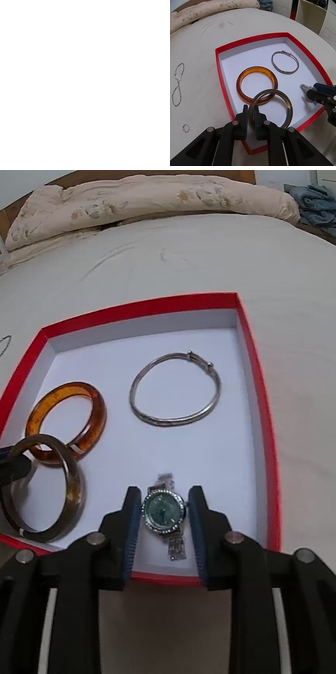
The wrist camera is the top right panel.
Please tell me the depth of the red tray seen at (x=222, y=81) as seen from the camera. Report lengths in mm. 120 mm
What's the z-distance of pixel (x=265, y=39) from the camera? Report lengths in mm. 174 mm
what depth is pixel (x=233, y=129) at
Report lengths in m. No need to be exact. 0.06 m
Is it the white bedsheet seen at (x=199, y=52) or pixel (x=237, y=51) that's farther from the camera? The white bedsheet seen at (x=199, y=52)
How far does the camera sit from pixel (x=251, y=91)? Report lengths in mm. 134 mm
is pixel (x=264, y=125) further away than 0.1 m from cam No
